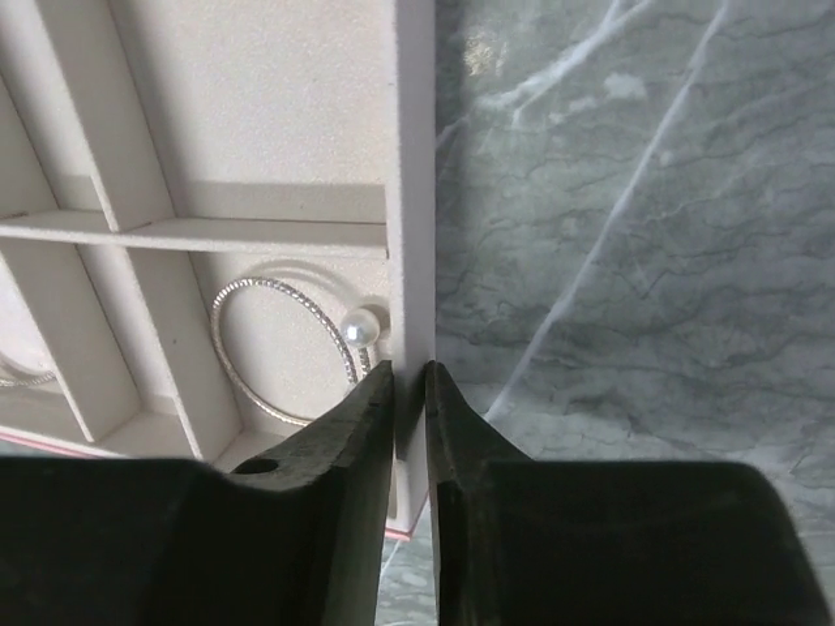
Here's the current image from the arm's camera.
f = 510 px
the pearl at 360,325 est. width - 0.5 inches.
